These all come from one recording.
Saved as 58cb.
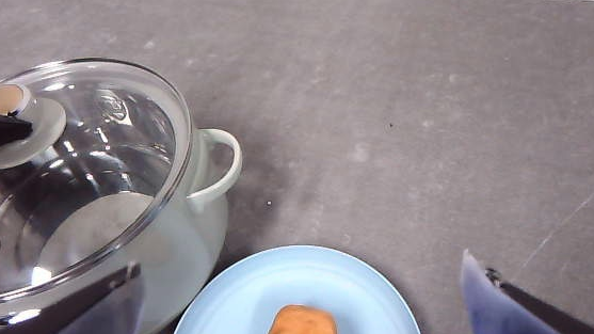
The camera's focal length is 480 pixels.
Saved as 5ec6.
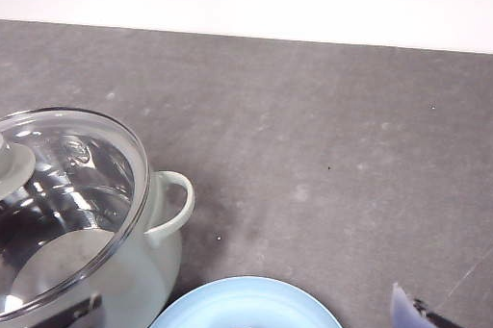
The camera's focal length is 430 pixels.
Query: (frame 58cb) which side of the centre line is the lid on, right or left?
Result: left
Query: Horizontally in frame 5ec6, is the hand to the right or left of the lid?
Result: right
